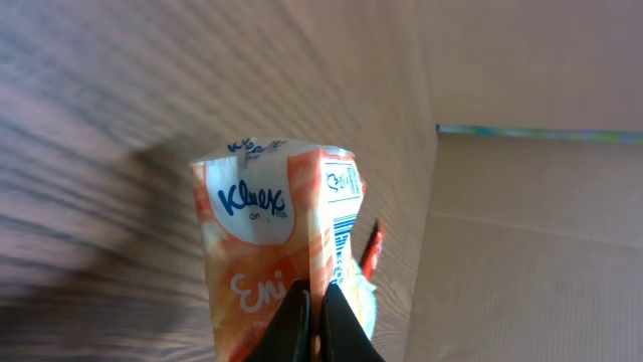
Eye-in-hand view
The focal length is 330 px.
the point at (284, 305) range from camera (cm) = 7.6
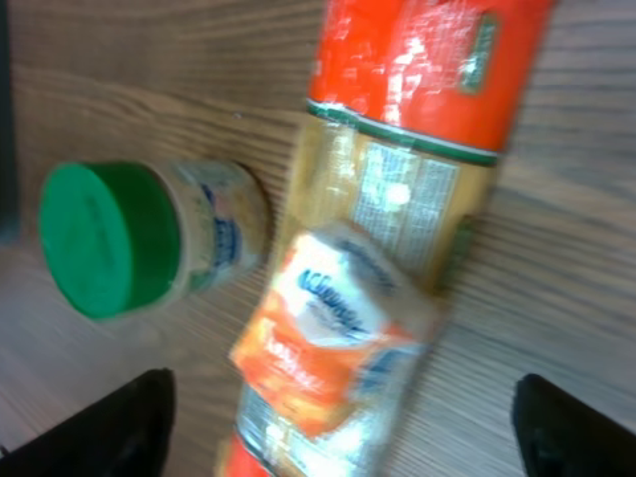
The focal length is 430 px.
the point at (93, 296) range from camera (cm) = 18.0
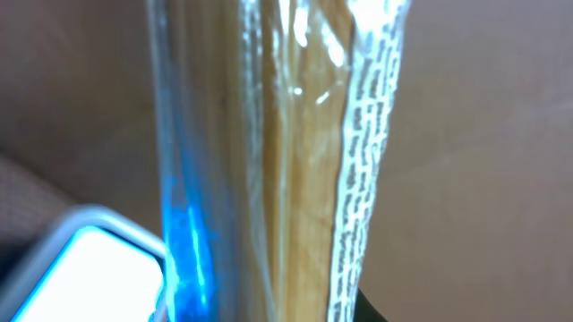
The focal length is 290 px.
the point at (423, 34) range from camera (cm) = 18.3
